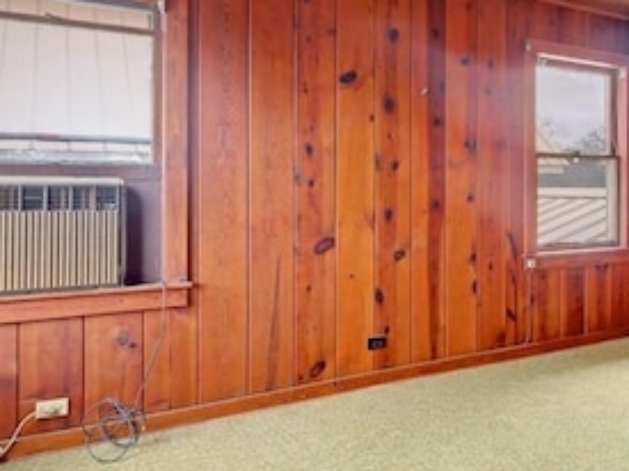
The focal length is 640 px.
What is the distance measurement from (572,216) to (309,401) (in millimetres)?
2160

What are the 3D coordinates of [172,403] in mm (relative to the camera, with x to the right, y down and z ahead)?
(-597, 745, 3130)

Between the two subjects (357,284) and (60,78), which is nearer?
(60,78)

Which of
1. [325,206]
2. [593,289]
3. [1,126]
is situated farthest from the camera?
[593,289]

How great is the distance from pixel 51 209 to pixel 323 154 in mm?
1230

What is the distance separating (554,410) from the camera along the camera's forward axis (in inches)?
117

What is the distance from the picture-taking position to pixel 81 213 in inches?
114

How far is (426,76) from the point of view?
11.6ft

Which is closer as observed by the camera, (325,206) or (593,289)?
(325,206)

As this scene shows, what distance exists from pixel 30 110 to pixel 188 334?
1.16m

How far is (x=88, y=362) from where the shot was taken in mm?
3005

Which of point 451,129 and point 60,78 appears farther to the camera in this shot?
point 451,129

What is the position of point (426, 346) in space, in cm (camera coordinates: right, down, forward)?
(66, 63, 364)

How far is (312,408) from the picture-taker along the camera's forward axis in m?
3.24

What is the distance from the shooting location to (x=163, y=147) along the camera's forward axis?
3.03 meters

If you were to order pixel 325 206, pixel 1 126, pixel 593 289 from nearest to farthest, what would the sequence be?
1. pixel 1 126
2. pixel 325 206
3. pixel 593 289

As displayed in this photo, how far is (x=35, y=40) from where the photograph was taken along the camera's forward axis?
113 inches

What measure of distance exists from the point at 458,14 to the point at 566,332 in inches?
84.6

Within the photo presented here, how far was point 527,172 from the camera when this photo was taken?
382 centimetres

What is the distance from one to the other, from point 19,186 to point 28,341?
2.08 ft

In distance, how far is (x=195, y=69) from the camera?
10.0ft

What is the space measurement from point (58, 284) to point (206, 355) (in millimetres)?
706

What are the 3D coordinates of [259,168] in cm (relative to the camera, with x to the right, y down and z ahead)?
(-24, -34, 320)
